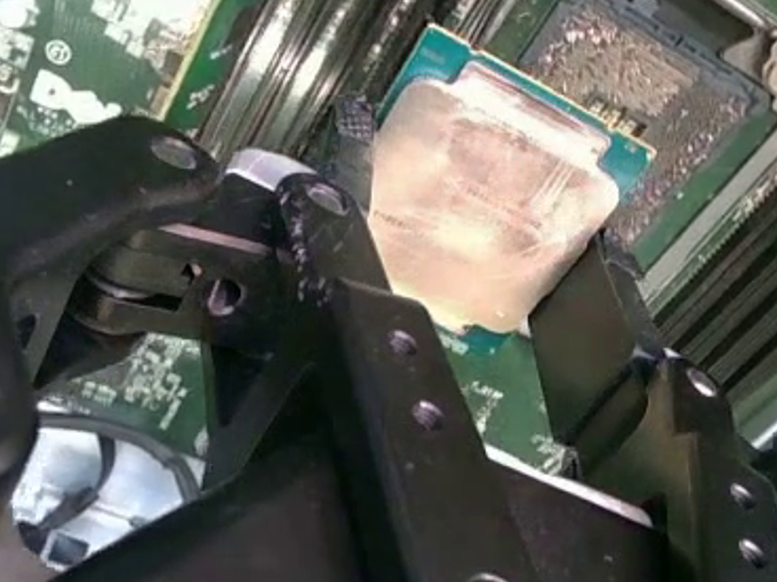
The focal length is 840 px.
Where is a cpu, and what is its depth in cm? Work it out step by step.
Pixel: (486, 190)
Edges: (376, 137), (577, 254)
Size in pixels = sqrt((577 - 376)**2 + (254 - 137)**2) = 233 px
Physical size ~ 4.1 cm
Distance from the camera = focal length * physical size / size in pixels = 840 * 4.1 / 233 = 14.8 cm
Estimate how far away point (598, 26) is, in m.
0.17
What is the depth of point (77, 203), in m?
0.09
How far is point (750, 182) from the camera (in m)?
0.19
